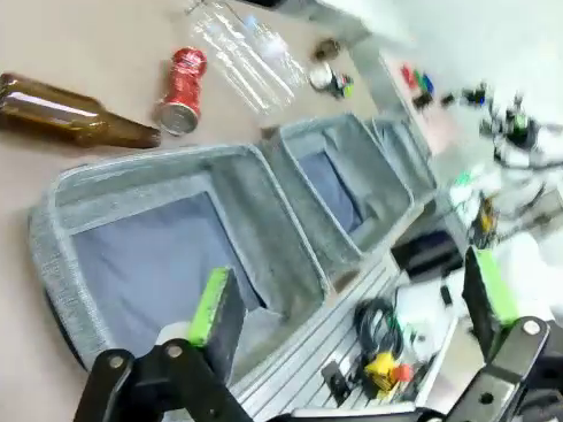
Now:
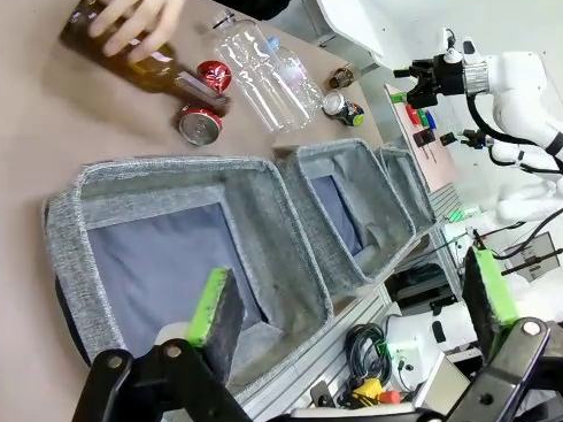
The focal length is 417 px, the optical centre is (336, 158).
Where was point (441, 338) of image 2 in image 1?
[453, 303]
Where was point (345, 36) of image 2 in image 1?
[330, 7]
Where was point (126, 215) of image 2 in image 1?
[110, 215]
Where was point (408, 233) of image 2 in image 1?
[407, 204]
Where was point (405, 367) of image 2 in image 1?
[417, 338]
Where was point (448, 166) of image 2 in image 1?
[450, 127]
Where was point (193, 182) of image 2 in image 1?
[176, 173]
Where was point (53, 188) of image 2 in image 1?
[33, 197]
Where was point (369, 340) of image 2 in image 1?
[379, 314]
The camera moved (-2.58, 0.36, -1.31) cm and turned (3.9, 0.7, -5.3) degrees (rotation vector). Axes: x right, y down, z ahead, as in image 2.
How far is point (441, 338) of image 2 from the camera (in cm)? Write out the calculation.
In image 1: (453, 303)
Lens distortion: too large to triangulate
Depth ≈ 95.3 cm
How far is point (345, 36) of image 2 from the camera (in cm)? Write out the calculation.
In image 1: (330, 7)
Lens distortion: too large to triangulate
Depth ≈ 145.0 cm
